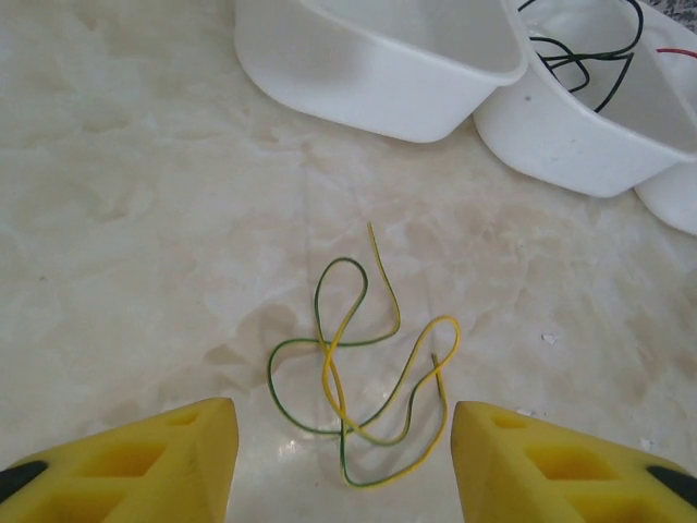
- Range to the spot at pixel (510,449)? Reply in plain English.
- About 6.9 centimetres.
- Determine the distance from the spot at pixel (510,449) to the spot at pixel (88,59). Reply in plain English.
- They're about 23.0 centimetres apart.
- Give me the range from the camera to the spot at pixel (357,406). Reply in plain English.
- Depth: 17.0 centimetres.
